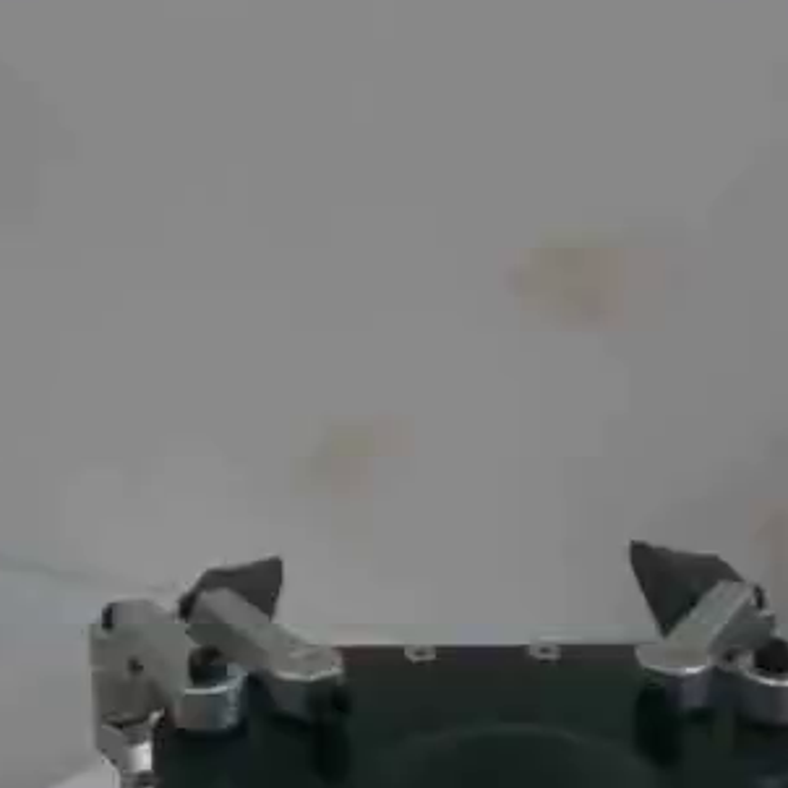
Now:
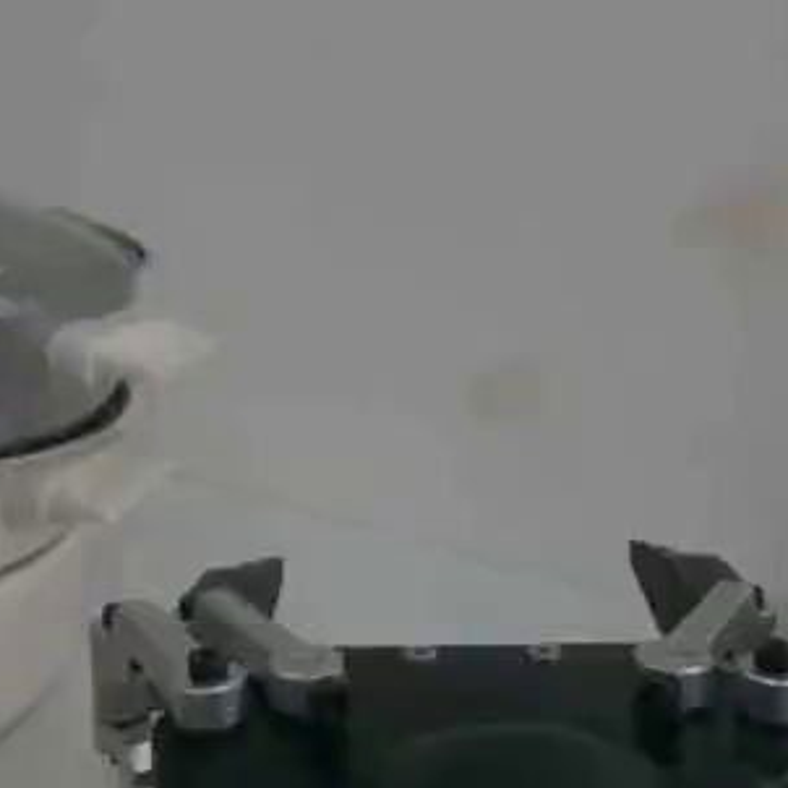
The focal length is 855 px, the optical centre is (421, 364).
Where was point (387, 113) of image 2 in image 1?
[212, 190]
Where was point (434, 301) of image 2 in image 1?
[269, 374]
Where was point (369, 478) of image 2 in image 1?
[213, 554]
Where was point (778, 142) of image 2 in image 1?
[593, 207]
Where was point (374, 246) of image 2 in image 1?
[206, 322]
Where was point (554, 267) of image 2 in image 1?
[385, 335]
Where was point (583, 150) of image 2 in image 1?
[406, 220]
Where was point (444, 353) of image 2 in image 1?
[282, 425]
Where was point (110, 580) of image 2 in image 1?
out of view
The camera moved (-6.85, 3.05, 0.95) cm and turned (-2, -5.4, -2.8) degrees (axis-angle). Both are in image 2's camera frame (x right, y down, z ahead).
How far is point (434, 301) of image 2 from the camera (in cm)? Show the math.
Same point in image 1: (269, 374)
Lens distortion: small
Corrected for the turn = (269, 374) rotated by (2, 5.4, 2.8) degrees = (351, 339)
Disparity in x = 351 − 434 = -83 px
Pixels from centre = 351 − 421 = -70 px
Depth = (focal length × move right − pixels from centre × move ahead) / disparity = (855 × (-6.85) − (-70) × 0.95) / (-83) = (-5856.75 − (-66.5)) / (-83) = -5790.25 / (-83) = 69.8 cm
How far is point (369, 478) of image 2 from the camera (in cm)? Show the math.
Same point in image 1: (213, 554)
Lens distortion: small
Corrected for the turn = (213, 554) rotated by (2, 5.4, 2.8) degrees = (290, 512)
Disparity in x = 290 − 369 = -79 px
Pixels from centre = 290 − 421 = -131 px
Depth = (focal length × move right − pixels from centre × move ahead) / disparity = (855 × (-6.85) − (-131) × 0.95) / (-79) = (-5856.75 − (-124.45)) / (-79) = -5732.3 / (-79) = 72.6 cm
